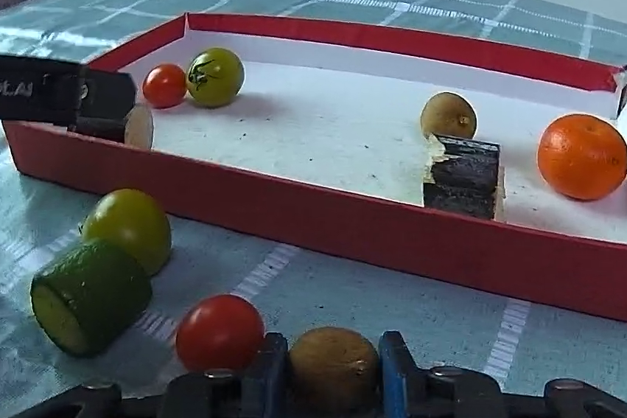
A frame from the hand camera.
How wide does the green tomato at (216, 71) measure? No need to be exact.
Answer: Roughly 0.03 metres.
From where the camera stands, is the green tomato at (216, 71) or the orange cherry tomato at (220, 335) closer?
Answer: The orange cherry tomato.
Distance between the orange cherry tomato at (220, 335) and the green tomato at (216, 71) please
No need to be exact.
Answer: Looks like 0.19 metres.
